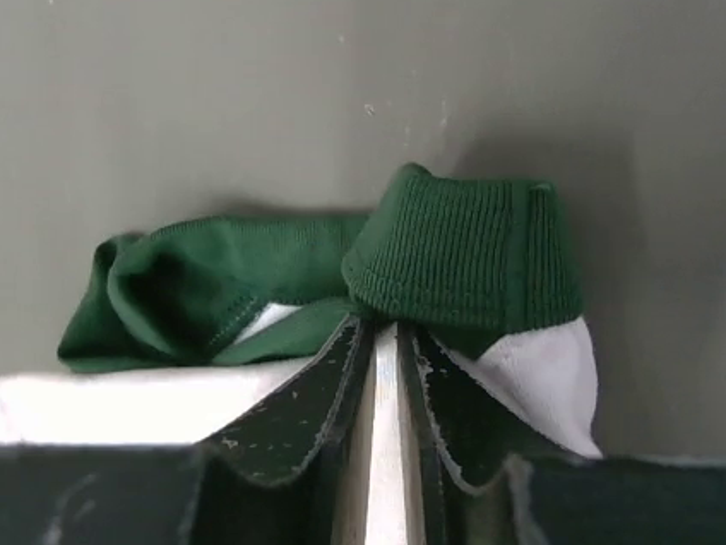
What is the depth value of point (62, 175)?
a. 31.9 cm
b. 21.3 cm
-> b. 21.3 cm
What is the depth value of point (199, 307)?
a. 31.7 cm
b. 54.0 cm
c. 18.6 cm
d. 10.9 cm
-> c. 18.6 cm
What is the depth value of point (196, 468)?
a. 3.5 cm
b. 2.4 cm
-> a. 3.5 cm
What is the depth value of point (396, 254)?
a. 12.4 cm
b. 20.6 cm
c. 34.4 cm
d. 7.4 cm
-> a. 12.4 cm
